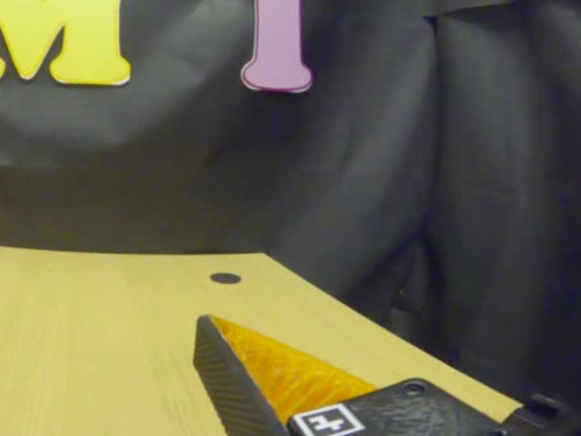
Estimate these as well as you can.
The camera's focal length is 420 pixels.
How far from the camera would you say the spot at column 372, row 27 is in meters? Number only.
0.774

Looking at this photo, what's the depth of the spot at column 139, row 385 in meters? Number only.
0.319

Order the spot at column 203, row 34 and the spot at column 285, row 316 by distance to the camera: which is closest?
spot at column 285, row 316

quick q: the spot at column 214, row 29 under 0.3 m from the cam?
No.

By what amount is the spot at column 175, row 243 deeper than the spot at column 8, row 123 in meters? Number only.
0.202

